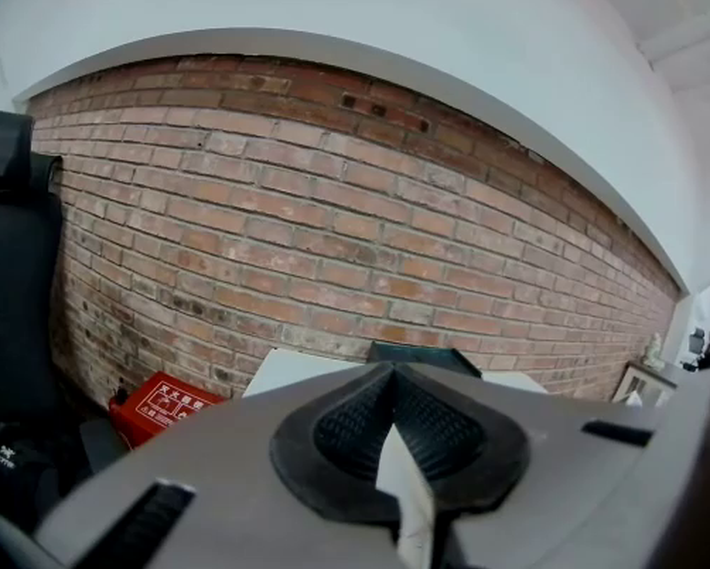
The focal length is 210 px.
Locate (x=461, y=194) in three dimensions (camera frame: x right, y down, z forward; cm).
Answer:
(26.7, -22.7, 46.4)

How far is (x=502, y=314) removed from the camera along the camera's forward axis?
543 mm

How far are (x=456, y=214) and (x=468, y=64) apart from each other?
349 mm

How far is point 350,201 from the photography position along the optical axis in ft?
1.531

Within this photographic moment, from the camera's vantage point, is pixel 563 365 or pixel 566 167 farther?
pixel 563 365

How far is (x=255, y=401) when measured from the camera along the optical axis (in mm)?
76

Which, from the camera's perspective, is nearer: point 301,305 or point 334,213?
point 334,213

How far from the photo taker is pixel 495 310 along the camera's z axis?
0.539 m

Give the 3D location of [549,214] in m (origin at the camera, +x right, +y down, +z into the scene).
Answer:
(0.601, -0.207, 0.474)

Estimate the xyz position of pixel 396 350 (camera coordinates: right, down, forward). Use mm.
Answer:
(100, 165, 515)

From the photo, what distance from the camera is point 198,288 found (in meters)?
0.509

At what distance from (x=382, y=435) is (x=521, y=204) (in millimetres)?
660

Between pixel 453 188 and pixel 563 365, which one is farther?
pixel 563 365

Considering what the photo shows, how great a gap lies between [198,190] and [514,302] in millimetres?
919

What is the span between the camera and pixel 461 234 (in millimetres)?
487

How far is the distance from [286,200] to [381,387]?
469mm

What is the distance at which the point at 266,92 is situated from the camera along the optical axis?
400mm

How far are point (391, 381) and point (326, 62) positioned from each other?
2.000 feet

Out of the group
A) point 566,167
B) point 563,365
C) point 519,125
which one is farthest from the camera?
point 563,365

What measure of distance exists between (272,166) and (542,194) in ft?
2.512

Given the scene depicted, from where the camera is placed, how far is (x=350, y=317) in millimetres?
530

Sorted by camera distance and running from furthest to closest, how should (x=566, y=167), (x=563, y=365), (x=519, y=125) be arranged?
1. (x=563, y=365)
2. (x=566, y=167)
3. (x=519, y=125)

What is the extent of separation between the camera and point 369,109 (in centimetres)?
41.3
